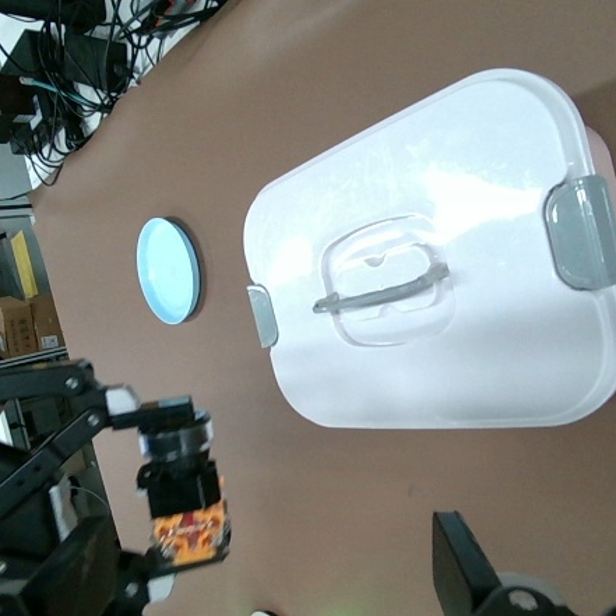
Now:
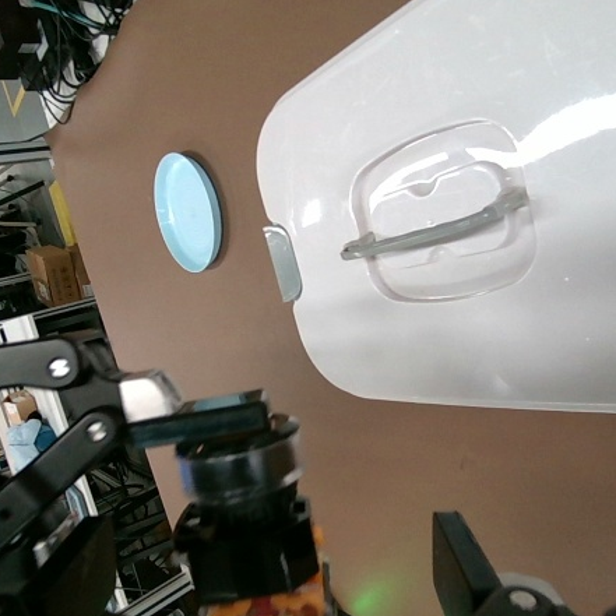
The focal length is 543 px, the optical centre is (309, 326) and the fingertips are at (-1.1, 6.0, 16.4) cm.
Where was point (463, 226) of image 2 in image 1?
[403, 290]
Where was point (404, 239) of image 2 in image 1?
[361, 298]
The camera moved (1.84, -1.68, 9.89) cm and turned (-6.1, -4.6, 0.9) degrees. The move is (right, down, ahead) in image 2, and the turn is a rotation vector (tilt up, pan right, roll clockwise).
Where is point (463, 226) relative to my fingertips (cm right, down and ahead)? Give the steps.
Match in image 1: (403, 290)
Lens distortion: small
With the camera's turn undone = (403, 290) rotated by (6.1, 4.6, -0.9) degrees = (449, 228)
Parallax in x = 449 - 463 = -14 px
Pixels from centre = 449 - 309 = 140 px
Depth = (focal length * move right - pixels from centre * move ahead) / parallax = (543 * 1.84 - 140 * 9.89) / (-14) = (999.12 - 1384.6) / (-14) = -385.48 / (-14) = 27.5 cm
Right of the camera = (x - centre x) * depth / focal length = (463 - 309) * 27.5 / 543 = 7.8 cm
Down from the camera = (y - centre y) * depth / focal length = (226 - 326) * 27.5 / 543 = -5.1 cm
From the fingertips = (right, down, depth) - fingertips = (7.8, -5.1, 27.5) - (-1.1, 6.0, 16.4) = (8.9, -11.1, 11.1) cm
Would closing now pinch that exact spot? no
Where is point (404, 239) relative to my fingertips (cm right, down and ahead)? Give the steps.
Match in image 1: (361, 298)
Lens distortion: small
With the camera's turn undone = (361, 298) rotated by (6.1, 4.6, -0.9) degrees = (405, 238)
Parallax in x = 405 - 404 = 1 px, too small to triangulate
Depth ≈ 30.0 cm
Right of the camera = (x - centre x) * depth / focal length = (404 - 309) * 30.0 / 543 = 5.2 cm
Down from the camera = (y - centre y) * depth / focal length = (239 - 326) * 30.0 / 543 = -4.8 cm
From the fingertips = (right, down, depth) - fingertips = (5.2, -4.8, 30.0) - (-1.1, 6.0, 16.4) = (6.3, -10.8, 13.6) cm
Would closing now pinch that exact spot? no
